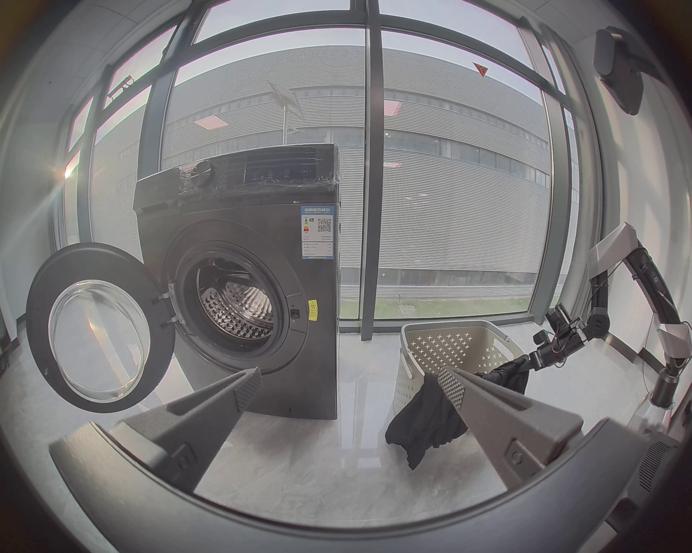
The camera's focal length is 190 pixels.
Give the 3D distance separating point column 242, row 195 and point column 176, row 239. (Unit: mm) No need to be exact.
about 231 millimeters
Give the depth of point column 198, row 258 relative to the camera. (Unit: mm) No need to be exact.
about 389 millimeters
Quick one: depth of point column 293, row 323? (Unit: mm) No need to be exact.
about 444 millimeters
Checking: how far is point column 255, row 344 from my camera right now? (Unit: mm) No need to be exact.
about 509 millimeters
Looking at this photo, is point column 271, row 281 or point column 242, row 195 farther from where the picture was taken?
point column 271, row 281
